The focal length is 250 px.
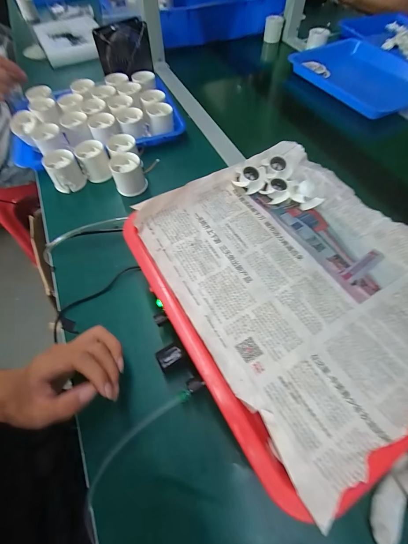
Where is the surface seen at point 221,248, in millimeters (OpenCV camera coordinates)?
(21, -28, 296)

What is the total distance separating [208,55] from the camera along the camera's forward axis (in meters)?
0.878

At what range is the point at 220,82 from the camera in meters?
0.975

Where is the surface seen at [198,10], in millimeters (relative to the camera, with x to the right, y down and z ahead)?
(-15, -780, 755)

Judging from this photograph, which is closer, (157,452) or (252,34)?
(157,452)

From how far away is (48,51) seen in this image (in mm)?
842

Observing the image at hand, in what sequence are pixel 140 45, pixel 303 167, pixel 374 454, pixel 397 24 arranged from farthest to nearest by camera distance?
pixel 397 24 → pixel 140 45 → pixel 303 167 → pixel 374 454

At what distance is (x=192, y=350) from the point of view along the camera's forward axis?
0.231 m

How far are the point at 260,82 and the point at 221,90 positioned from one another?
0.174 meters

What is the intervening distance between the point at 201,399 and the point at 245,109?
1.312 metres

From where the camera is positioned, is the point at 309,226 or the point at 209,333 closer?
the point at 209,333

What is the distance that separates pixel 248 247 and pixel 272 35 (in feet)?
2.995

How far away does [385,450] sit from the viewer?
0.611 feet

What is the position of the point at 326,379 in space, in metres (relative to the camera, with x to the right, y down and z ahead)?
(0.106, 0.093, 0.220)

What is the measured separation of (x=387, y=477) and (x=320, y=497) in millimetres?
135

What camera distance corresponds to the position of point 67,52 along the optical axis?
2.439 ft

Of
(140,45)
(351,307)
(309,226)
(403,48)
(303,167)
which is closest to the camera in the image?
(351,307)

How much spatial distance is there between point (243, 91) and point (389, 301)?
1154 millimetres

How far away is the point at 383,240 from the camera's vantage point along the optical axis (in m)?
0.286

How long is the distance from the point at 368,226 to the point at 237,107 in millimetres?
1137

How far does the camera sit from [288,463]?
0.185m

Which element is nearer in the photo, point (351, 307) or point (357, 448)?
point (357, 448)

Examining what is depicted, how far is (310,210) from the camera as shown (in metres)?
0.319
